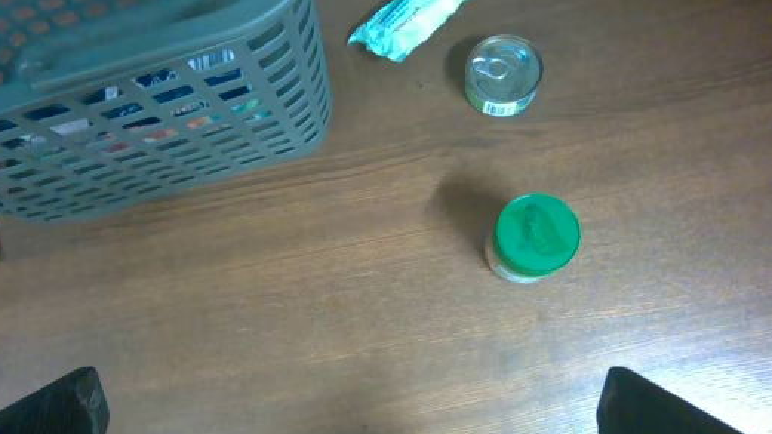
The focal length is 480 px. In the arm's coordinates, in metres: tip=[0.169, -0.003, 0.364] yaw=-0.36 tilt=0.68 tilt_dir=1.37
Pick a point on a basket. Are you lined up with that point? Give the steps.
Basket: at (107, 79)
Going straight down, the gripper lands at: (405, 349)
Gap right in the picture ~ -0.143 m
Gap up in the picture ~ 0.139 m
Picture right, in the arm's axes = (cos(yaw), sin(yaw)) = (cos(-0.36), sin(-0.36)) = (0.936, -0.352)
Picture up, in the arm's axes = (-sin(yaw), cos(yaw)) = (0.352, 0.936)
Move = gap right * picture right + gap up * picture up = -0.143 * (0.936, -0.352) + 0.139 * (0.352, 0.936) = (-0.085, 0.180) m
Goal = tip + move = (0.169, -0.003) + (-0.085, 0.180) = (0.084, 0.177) m
Distance to move = sqrt((-0.085)**2 + 0.180**2) = 0.199 m
Lined up (within 0.02 m)? 0.199 >= 0.02, so no
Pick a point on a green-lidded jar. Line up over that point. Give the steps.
Green-lidded jar: at (531, 246)
Going straight down, the gripper lands at: (405, 349)
Gap right in the picture ~ 0.104 m
Gap up in the picture ~ 0.082 m
Picture right, in the arm's axes = (cos(yaw), sin(yaw)) = (cos(-0.36), sin(-0.36)) = (0.936, -0.352)
Picture up, in the arm's axes = (-sin(yaw), cos(yaw)) = (0.352, 0.936)
Move = gap right * picture right + gap up * picture up = 0.104 * (0.936, -0.352) + 0.082 * (0.352, 0.936) = (0.126, 0.040) m
Goal = tip + move = (0.169, -0.003) + (0.126, 0.040) = (0.295, 0.037) m
Distance to move = sqrt(0.126**2 + 0.040**2) = 0.132 m
Already lined up (within 0.02 m)? 0.132 >= 0.02, so no
